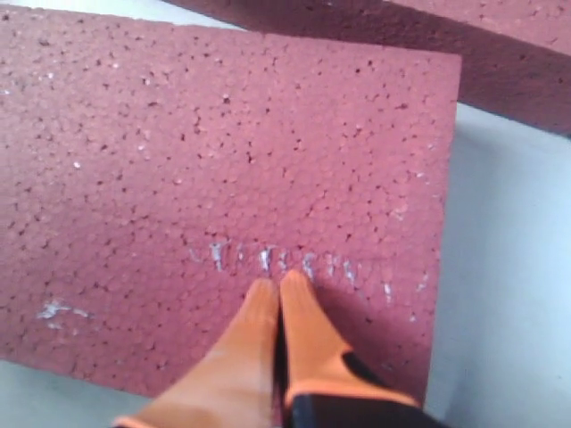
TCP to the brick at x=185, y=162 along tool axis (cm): 2.6
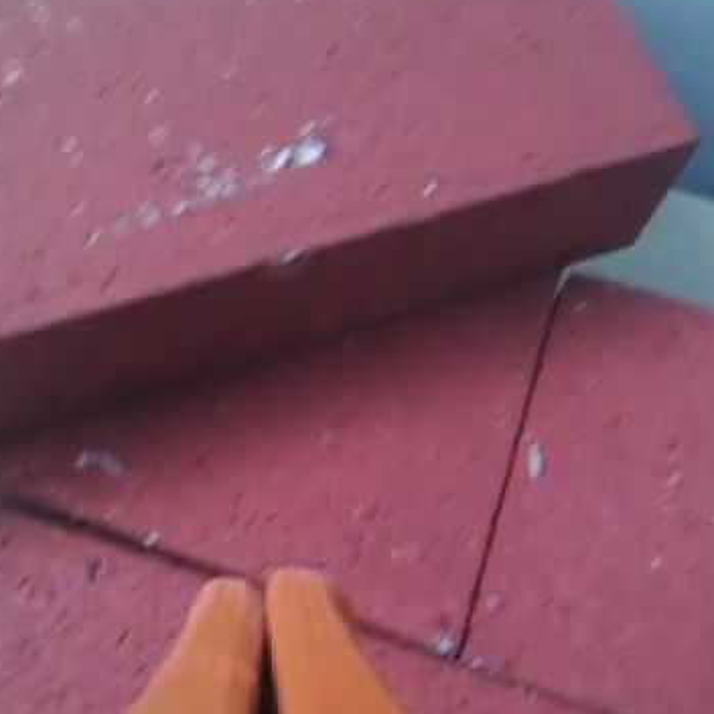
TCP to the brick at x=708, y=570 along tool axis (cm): 12.5
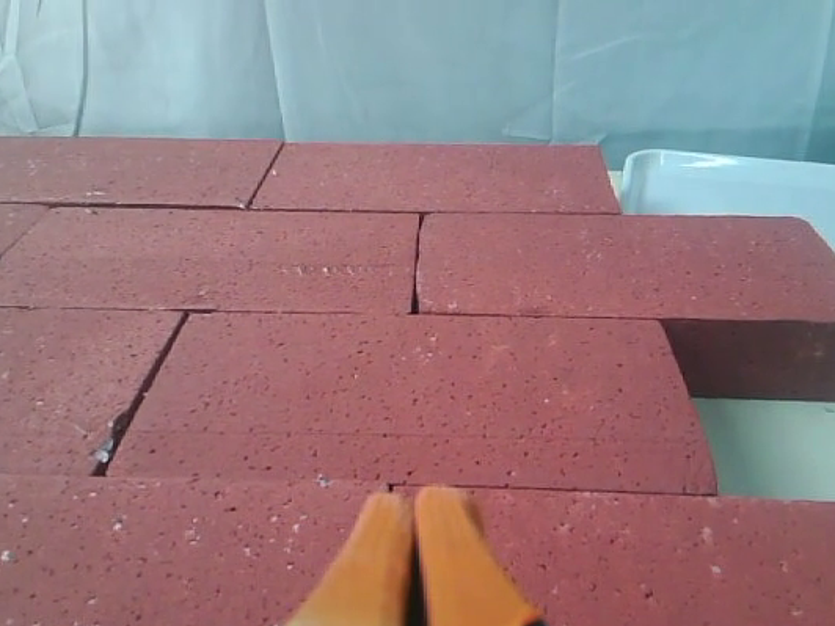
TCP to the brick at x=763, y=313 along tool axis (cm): 27.0
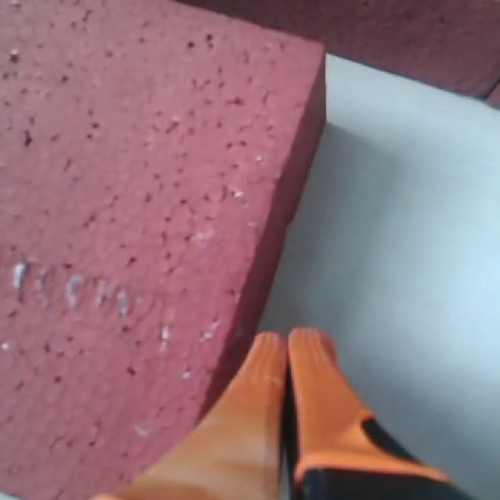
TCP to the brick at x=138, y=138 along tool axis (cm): 2.2
